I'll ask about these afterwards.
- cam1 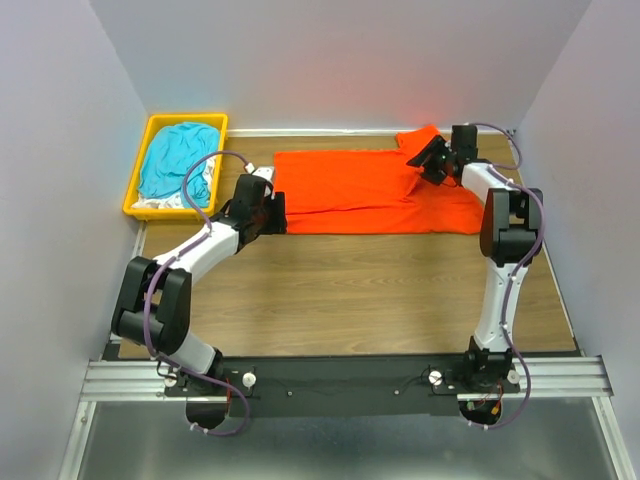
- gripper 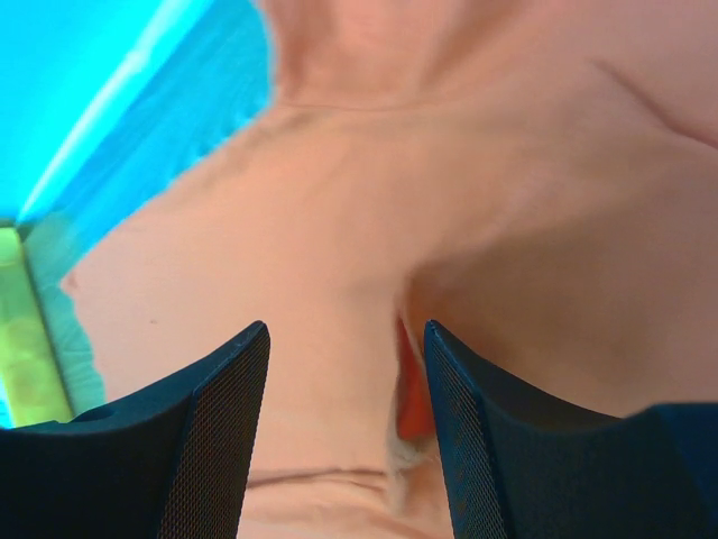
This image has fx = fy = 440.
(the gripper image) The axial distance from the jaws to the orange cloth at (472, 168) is 1.8 in.
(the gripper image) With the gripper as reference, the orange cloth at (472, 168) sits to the right.
